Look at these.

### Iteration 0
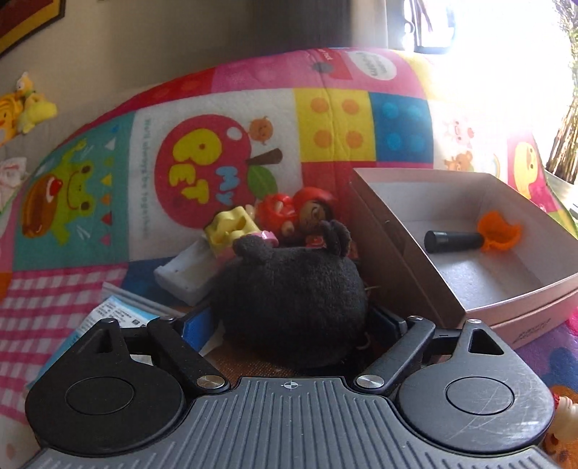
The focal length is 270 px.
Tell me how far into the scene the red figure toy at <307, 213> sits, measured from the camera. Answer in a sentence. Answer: The scene depth at the red figure toy at <307, 213> is 0.25 meters.
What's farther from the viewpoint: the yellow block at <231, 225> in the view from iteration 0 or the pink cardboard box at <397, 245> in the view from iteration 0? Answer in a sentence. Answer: Checking the yellow block at <231, 225> in the view from iteration 0 against the pink cardboard box at <397, 245> in the view from iteration 0, the farther from the camera turns out to be the yellow block.

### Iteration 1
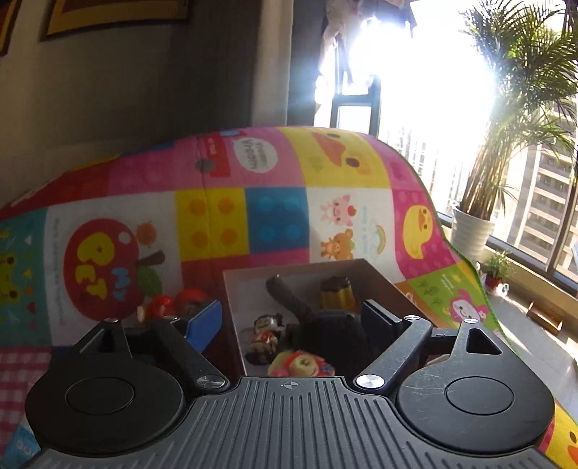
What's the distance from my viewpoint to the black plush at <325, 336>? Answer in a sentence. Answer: The z-distance from the camera to the black plush at <325, 336> is 0.24 meters.
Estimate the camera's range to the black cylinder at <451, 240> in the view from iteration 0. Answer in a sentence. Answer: The distance between the lens and the black cylinder at <451, 240> in the view from iteration 0 is 0.24 meters.
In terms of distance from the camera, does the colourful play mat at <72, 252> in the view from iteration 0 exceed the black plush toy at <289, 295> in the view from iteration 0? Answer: Yes.
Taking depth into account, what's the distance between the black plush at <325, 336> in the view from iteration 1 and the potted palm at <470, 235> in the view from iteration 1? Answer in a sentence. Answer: The Euclidean distance from the black plush at <325, 336> in the view from iteration 1 to the potted palm at <470, 235> in the view from iteration 1 measures 1.59 meters.
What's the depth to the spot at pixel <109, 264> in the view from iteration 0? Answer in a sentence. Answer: Relative to the camera, the spot at pixel <109, 264> in the view from iteration 0 sits at a depth of 0.25 meters.
